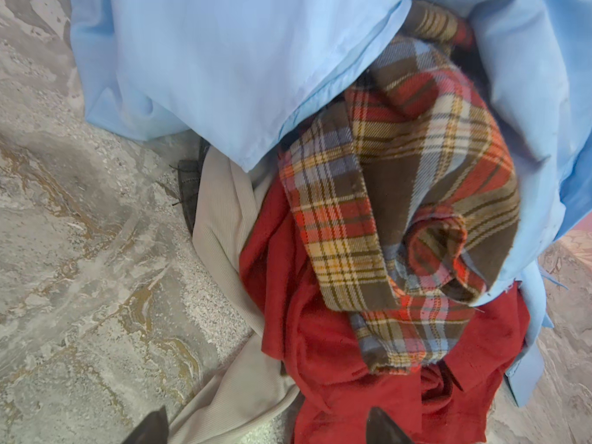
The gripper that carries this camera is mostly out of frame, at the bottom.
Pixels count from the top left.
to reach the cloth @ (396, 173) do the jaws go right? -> Yep
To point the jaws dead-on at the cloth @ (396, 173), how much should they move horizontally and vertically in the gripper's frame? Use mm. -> Right 62 mm; up 59 mm
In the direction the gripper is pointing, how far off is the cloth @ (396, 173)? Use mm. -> 75 mm
